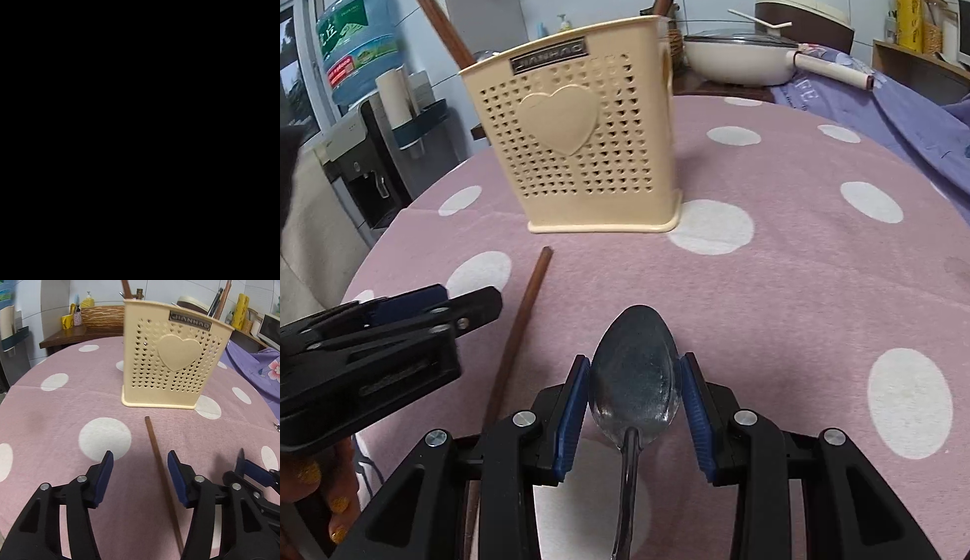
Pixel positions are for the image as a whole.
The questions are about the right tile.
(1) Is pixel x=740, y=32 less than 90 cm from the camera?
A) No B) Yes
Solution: B)
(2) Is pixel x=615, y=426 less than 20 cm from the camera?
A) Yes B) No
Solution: A)
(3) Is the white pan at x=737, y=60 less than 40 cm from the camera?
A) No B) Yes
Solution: A)
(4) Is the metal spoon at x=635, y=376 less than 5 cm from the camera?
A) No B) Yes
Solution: A)
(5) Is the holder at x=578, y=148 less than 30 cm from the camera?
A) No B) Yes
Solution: B)
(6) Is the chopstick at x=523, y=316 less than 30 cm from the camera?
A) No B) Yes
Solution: B)
